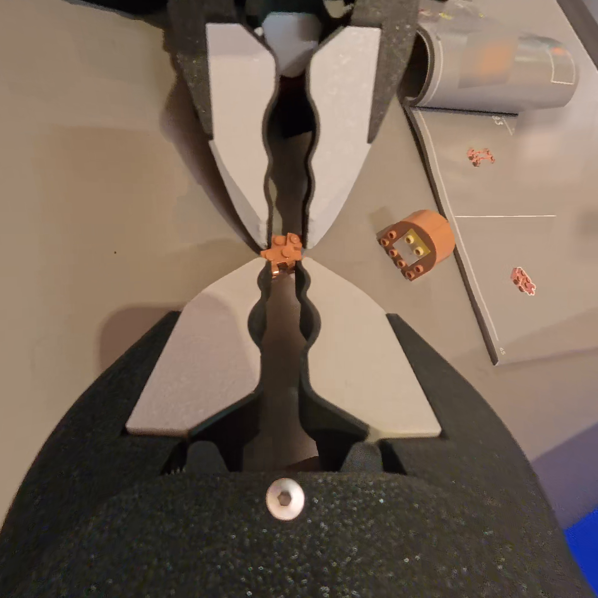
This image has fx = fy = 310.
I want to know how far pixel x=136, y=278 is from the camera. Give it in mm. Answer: Around 147 millimeters.
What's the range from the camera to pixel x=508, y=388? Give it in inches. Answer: Roughly 7.2 inches from the viewpoint.
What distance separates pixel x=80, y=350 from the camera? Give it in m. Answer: Estimated at 0.132 meters.
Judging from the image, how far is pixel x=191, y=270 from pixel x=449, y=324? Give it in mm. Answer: 147 millimeters
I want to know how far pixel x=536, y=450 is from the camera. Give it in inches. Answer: It's 6.9 inches away.
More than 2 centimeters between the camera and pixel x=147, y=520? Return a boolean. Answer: true
